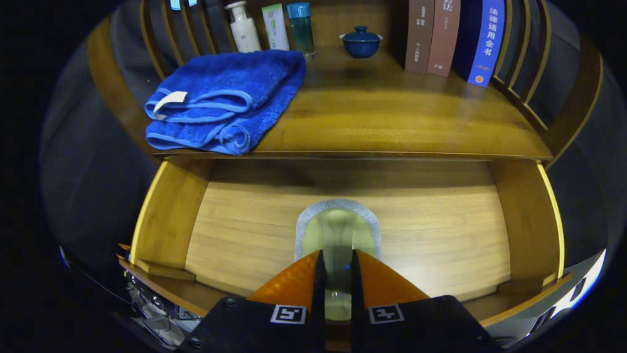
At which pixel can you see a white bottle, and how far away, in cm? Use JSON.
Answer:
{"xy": [244, 27], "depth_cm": 25.1}

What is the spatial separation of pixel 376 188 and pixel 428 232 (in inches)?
4.02

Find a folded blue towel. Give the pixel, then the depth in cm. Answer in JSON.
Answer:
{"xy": [223, 100], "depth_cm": 17.4}

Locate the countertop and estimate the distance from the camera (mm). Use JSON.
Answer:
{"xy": [385, 112], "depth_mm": 196}

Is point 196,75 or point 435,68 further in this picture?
point 435,68

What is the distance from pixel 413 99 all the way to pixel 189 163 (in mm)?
331

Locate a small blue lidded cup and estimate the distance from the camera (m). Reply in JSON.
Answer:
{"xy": [361, 42], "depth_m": 0.254}

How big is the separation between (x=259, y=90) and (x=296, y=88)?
0.082m

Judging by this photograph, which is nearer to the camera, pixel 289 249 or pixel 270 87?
pixel 270 87

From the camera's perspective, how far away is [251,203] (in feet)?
0.980

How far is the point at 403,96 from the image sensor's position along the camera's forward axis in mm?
213

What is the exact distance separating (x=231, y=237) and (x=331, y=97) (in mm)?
257

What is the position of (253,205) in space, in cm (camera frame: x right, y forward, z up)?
(-9.1, 29.7, -4.9)

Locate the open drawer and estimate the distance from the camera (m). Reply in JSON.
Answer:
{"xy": [235, 232], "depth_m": 0.275}

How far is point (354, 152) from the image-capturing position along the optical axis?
0.561ft

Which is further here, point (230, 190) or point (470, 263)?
point (230, 190)

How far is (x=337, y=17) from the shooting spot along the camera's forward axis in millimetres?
295

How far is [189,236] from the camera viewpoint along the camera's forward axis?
27.7 cm

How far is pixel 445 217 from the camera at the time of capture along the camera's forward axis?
23.5 centimetres

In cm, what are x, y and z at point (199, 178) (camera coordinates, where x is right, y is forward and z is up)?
(-19.2, 30.7, -0.4)

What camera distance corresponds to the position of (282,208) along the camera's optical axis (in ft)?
0.938

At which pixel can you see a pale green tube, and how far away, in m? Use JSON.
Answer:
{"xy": [276, 27], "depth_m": 0.260}

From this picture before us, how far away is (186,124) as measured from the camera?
181 millimetres
